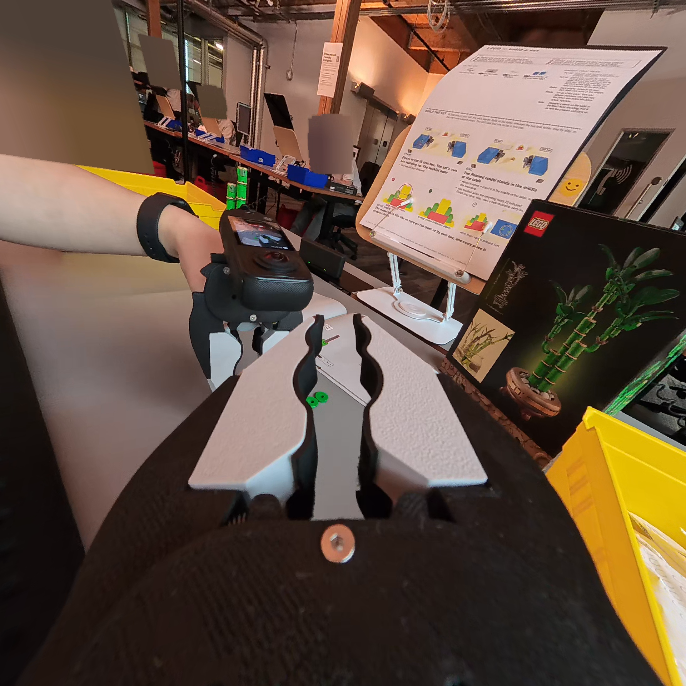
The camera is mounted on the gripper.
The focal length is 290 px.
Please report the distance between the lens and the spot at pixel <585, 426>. approximately 27.5 cm
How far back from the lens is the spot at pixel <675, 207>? approximately 295.0 cm
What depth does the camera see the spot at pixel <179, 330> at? approximately 38.6 cm
